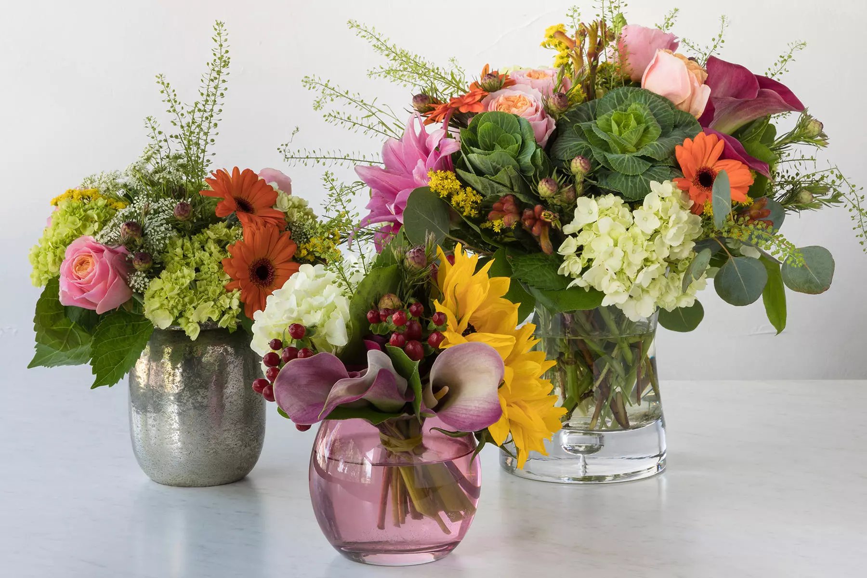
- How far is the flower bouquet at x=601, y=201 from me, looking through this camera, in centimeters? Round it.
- 99 centimeters.
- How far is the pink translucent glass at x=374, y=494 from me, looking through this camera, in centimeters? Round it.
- 91 centimeters.
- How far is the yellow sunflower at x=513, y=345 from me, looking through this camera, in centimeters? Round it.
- 89 centimeters.
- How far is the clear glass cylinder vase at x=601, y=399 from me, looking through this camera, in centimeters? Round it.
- 110 centimeters.
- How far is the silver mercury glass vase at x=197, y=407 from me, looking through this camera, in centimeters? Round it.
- 105 centimeters.
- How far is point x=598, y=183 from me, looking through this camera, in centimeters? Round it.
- 101 centimeters.
